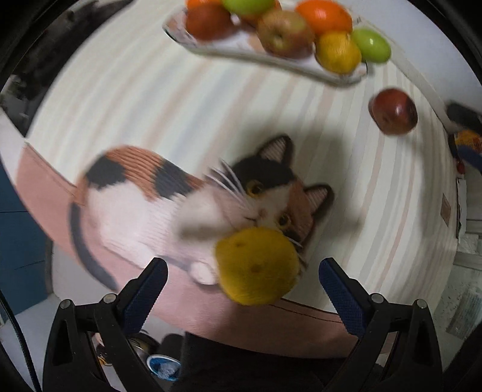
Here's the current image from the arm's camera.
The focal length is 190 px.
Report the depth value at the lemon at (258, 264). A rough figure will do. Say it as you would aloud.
Eleven centimetres.
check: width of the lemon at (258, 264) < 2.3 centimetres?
No.
